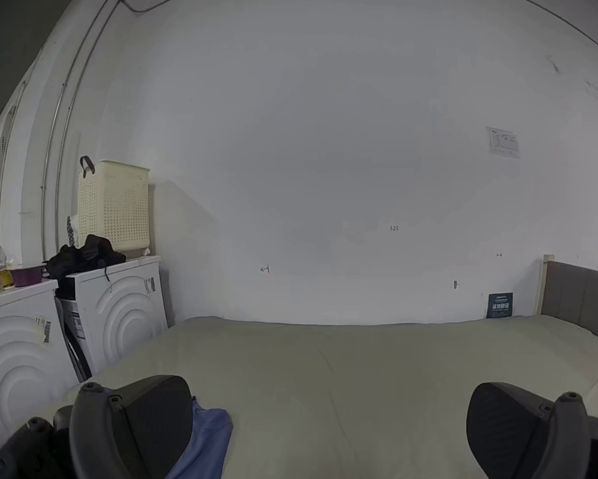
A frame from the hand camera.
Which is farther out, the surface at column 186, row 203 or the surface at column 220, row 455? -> the surface at column 186, row 203
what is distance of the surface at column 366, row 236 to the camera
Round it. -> approx. 116 cm
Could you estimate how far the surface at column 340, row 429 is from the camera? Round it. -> approx. 44 cm
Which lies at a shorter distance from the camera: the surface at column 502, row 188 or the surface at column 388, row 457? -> the surface at column 388, row 457
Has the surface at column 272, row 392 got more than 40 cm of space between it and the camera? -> yep
